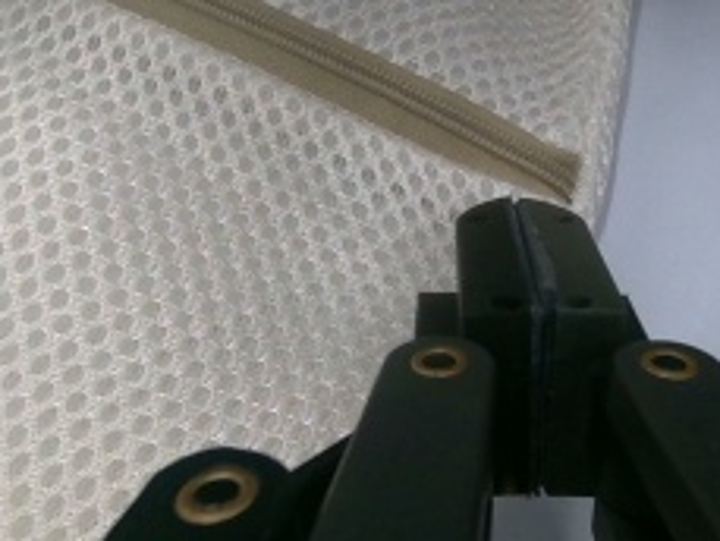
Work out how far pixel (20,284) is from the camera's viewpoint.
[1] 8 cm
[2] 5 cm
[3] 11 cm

[3] 11 cm

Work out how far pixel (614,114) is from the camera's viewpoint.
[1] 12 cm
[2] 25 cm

[1] 12 cm

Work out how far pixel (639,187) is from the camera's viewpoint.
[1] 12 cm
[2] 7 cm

[1] 12 cm

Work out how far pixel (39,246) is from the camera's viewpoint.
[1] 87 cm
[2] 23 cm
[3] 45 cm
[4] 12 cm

[4] 12 cm

